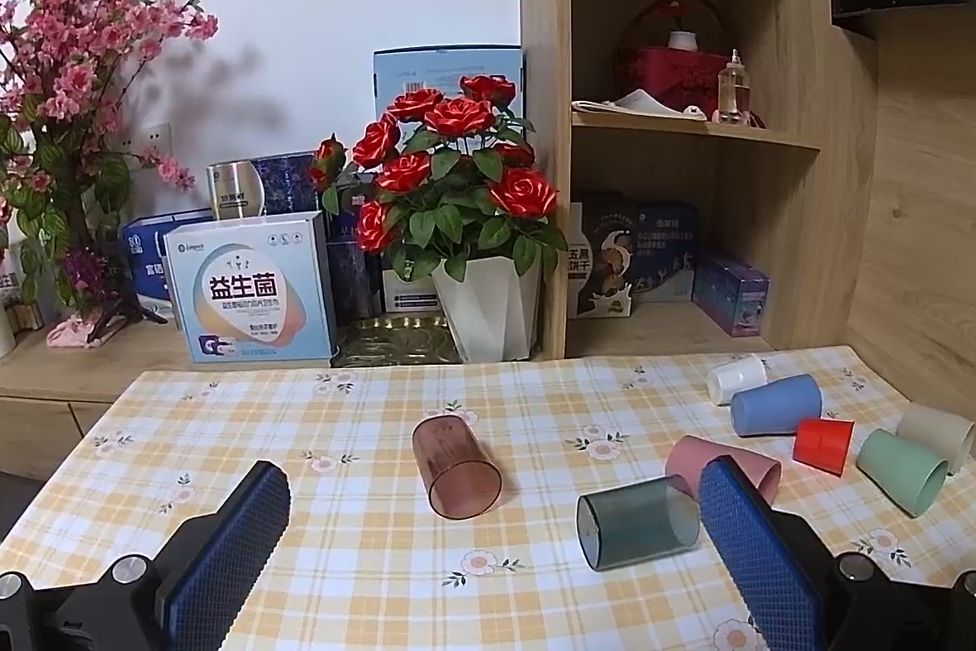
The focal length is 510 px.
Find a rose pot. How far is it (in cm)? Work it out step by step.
Location: (487, 308)
Edge pixels: (444, 312), (536, 306)
Span in the image = √((536 - 444)² + (312 - 306)²) = 92 px
Real span ≈ 13.4 cm
Distance = focal length · real span / span in the image = 510 · 13.4 / 92 = 74.3 cm
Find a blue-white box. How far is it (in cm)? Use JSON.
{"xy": [248, 283], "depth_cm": 75.2}
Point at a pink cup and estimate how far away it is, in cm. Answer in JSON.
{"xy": [689, 458], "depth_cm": 45.3}
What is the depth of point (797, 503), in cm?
43.7
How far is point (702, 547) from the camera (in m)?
0.40
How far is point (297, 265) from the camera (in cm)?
75.0
